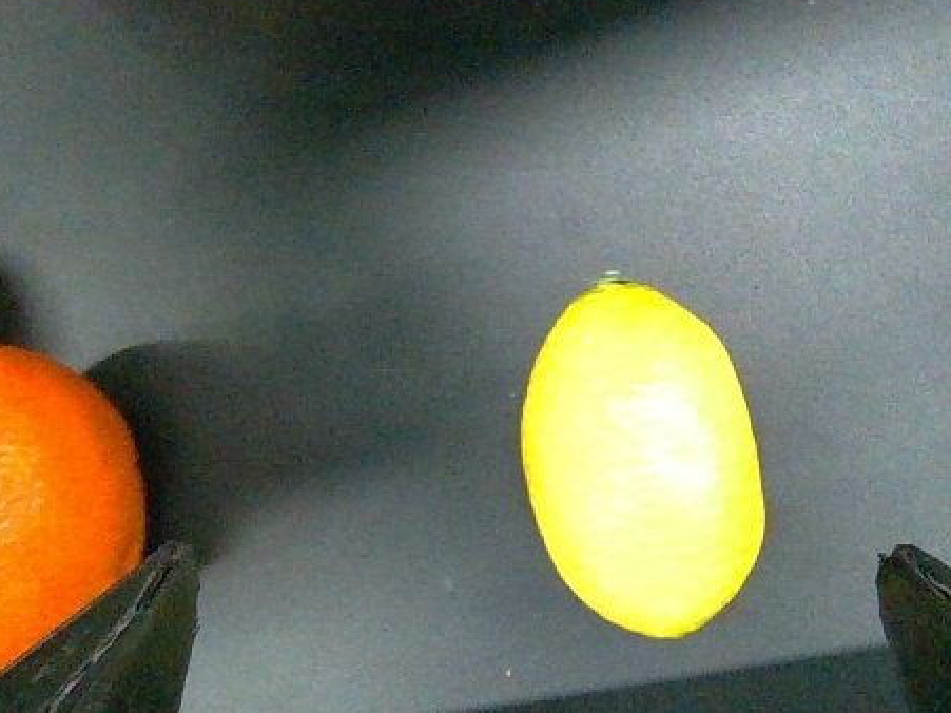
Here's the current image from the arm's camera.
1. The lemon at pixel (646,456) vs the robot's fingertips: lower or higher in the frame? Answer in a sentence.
The lemon at pixel (646,456) is higher in the frame.
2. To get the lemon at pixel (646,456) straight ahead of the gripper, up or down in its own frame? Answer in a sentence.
In the gripper frame, pointing straight at the lemon at pixel (646,456) requires the gripper to move down.
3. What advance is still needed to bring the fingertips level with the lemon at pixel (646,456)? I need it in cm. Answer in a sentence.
The forward offset of the lemon at pixel (646,456) from the gripper's fingertips along the approach axis is 7.1 centimeters.
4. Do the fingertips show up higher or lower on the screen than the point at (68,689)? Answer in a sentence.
The fingertips are higher in the image.
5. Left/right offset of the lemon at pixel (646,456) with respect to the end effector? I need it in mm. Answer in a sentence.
The lateral offset of the lemon at pixel (646,456) from the gripper fingertips is 31 millimeters to the right.
